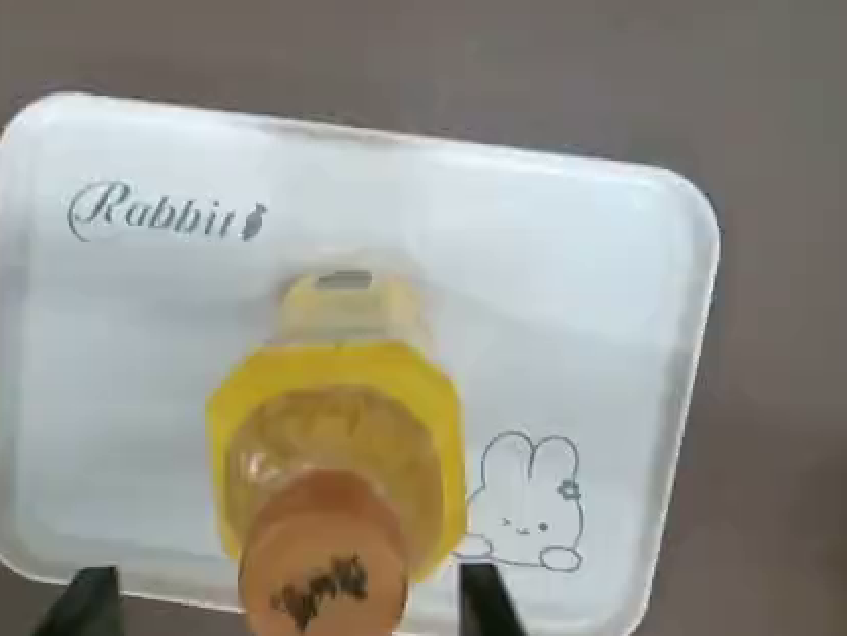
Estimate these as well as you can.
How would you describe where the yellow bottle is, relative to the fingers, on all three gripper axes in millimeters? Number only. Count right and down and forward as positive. 9, -29, 18
